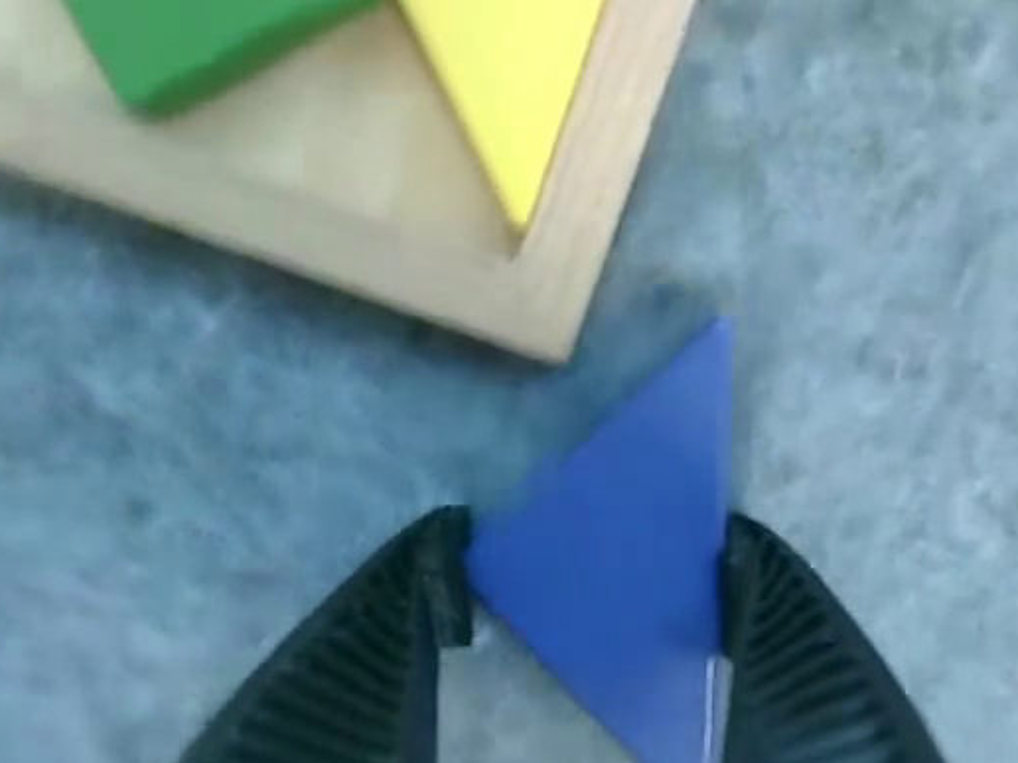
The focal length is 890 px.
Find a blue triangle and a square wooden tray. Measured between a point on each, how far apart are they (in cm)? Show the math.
Blue triangle: pixel (596, 566), depth ~ 11.1 cm
Square wooden tray: pixel (334, 170), depth ~ 11.1 cm
Gap in the image plane ~ 6.0 cm
Depth gap = 11.1 - 11.1 = 0.0 cm
Total distance = sqrt(gap in the image plane**2 + depth gap**2) = sqrt(6.0**2 + 0.0**2) = 6.0 cm
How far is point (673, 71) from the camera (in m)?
0.111
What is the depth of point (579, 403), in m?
0.118
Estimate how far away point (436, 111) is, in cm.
11.0
